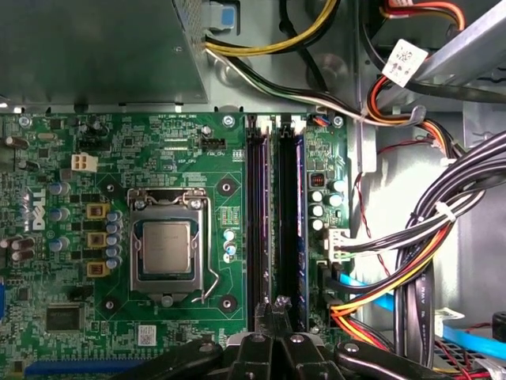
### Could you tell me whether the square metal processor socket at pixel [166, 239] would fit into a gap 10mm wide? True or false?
False

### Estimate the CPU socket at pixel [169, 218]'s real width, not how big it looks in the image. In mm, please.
49mm

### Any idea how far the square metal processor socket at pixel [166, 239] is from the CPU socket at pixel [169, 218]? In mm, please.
13mm

